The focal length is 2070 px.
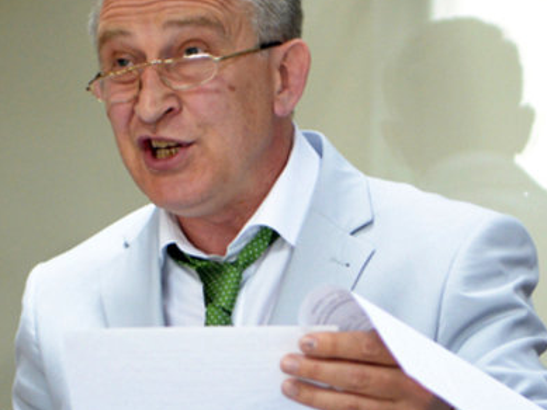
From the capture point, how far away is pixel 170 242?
314 centimetres

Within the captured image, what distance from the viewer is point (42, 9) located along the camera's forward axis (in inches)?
213

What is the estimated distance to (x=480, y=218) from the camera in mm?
2881

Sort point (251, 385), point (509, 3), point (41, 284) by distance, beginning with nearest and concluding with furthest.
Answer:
point (251, 385)
point (41, 284)
point (509, 3)

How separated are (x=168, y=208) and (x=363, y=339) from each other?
1.02 metres

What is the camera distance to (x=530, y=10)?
517cm

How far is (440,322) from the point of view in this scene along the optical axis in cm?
275

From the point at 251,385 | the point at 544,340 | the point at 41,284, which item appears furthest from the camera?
the point at 41,284

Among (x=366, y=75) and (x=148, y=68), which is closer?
(x=148, y=68)

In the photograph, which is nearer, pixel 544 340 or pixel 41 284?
pixel 544 340

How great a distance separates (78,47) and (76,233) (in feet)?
1.62

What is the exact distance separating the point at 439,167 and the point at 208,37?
251 cm

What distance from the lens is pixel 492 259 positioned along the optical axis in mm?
2801

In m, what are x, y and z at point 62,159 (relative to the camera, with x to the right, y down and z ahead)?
(-0.55, -0.12, 5.42)

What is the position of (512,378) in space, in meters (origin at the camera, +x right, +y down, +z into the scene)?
(0.28, 0.20, 2.43)

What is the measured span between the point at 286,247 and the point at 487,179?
2291 mm

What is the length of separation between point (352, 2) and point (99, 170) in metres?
0.80

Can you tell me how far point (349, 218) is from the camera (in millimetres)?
3035

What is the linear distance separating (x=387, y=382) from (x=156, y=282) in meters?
1.21

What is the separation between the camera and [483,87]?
5.21 metres

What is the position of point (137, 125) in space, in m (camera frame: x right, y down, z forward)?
(-0.18, -0.11, 2.80)

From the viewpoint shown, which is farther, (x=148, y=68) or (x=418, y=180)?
(x=418, y=180)

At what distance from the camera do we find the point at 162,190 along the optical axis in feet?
9.16
